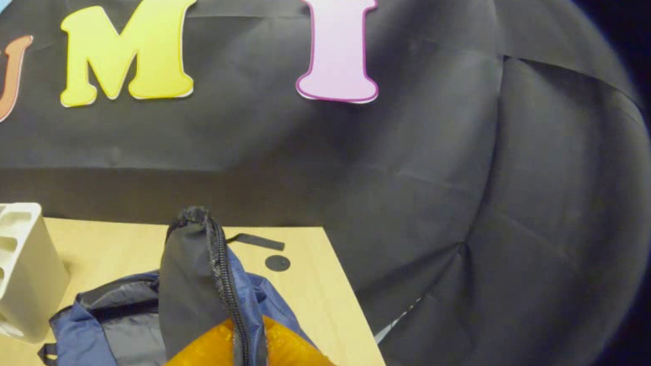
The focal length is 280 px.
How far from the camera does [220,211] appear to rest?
25.12 inches

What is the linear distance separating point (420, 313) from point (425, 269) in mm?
181

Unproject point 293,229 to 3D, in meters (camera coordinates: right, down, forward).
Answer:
(-0.082, 0.135, 0.711)

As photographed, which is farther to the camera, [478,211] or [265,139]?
[478,211]

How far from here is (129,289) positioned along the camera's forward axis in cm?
32.9

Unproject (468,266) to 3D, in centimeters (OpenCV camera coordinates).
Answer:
(42.2, 23.4, 67.7)

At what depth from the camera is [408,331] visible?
2.589 ft

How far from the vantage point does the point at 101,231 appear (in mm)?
536

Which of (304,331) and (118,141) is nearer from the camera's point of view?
(304,331)

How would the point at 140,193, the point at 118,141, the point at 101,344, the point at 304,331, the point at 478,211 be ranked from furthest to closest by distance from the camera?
the point at 478,211, the point at 140,193, the point at 118,141, the point at 304,331, the point at 101,344

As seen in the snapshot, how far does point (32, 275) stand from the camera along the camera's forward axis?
0.753ft

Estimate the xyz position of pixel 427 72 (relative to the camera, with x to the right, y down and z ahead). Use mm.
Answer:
(248, -285, 560)

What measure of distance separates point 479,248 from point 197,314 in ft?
2.419

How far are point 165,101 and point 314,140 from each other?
33.3 cm

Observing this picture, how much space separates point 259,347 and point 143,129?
588mm

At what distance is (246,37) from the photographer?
473mm

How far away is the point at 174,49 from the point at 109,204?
1.550ft

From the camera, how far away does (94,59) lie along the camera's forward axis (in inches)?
16.14

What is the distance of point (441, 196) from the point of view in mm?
678

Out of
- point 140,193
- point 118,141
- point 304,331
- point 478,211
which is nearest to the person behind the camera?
point 304,331

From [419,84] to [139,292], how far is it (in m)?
0.719

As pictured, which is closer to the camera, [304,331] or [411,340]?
[304,331]

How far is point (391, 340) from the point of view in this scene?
0.832 meters
